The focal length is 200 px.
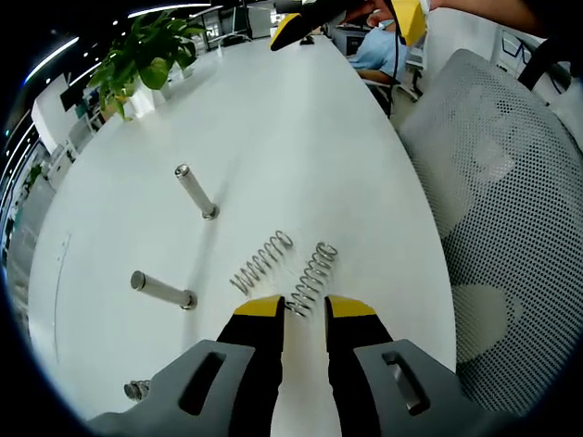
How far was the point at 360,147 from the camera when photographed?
201 mm

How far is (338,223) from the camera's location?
154 mm

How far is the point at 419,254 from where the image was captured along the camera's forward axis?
131mm

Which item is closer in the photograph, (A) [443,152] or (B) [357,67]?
(A) [443,152]

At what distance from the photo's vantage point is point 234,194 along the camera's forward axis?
18.1cm

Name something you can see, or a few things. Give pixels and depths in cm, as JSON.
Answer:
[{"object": "spring", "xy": [312, 274], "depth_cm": 13.4}]

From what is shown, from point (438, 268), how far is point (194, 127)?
0.373 m

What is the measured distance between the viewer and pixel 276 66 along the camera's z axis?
43.4cm

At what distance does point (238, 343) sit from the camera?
6.6cm

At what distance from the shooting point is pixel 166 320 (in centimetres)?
12.1

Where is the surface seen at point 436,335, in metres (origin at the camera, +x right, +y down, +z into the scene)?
(0.104, 0.087, 0.095)

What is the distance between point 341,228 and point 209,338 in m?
0.132

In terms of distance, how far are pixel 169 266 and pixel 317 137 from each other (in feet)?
0.684

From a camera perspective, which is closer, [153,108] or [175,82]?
[153,108]

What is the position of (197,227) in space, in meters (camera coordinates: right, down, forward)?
(-0.086, 0.008, 0.165)

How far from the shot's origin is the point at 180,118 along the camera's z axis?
0.310 m

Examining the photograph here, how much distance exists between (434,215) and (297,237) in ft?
0.484

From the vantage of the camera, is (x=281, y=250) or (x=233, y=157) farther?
(x=233, y=157)
